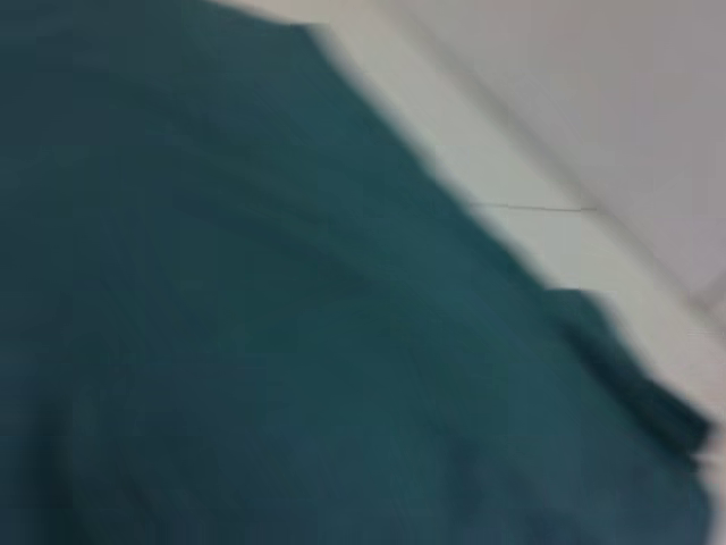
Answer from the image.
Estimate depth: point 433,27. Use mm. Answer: It's 1102 mm away.
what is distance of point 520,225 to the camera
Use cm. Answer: Point 520,225 sits about 77.9 cm away.
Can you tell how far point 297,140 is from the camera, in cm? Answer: 62.2 cm.
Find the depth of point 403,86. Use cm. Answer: 92.1 cm.
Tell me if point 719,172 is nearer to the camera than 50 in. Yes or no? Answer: Yes
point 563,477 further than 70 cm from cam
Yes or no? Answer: No
